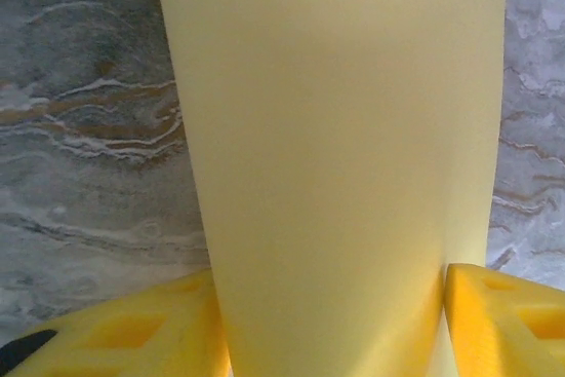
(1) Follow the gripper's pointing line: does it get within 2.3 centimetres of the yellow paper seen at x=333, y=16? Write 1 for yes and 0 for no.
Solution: 0
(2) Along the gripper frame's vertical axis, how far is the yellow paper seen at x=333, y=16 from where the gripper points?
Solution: 5.8 centimetres up
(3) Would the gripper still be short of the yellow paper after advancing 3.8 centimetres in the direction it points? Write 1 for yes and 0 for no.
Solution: 0
